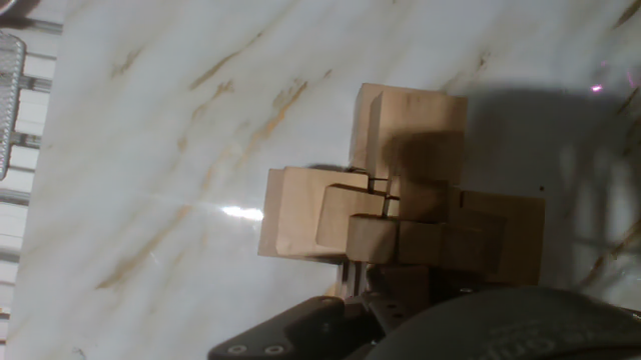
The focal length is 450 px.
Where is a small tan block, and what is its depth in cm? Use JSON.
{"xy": [373, 230], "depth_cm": 20.6}
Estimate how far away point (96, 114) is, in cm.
35.8
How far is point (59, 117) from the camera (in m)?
0.357
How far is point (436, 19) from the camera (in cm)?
36.7
